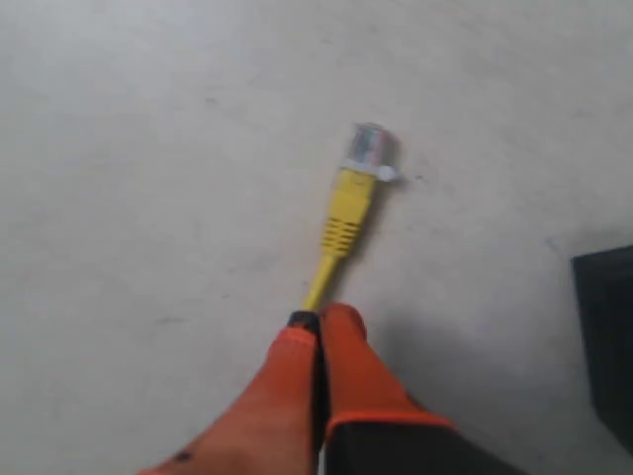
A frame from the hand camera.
1. The point at column 137, row 97 is how far from the camera? I need it in millimeters.
155
2. At what distance from the camera does the point at column 558, row 82 appear? I need it in millimeters.
144
3. depth from camera for the point at column 16, row 176
I need it in millimeters.
162
4. From where this photo was taken, how far away is the point at column 57, row 166? I need it in millimeters.
160
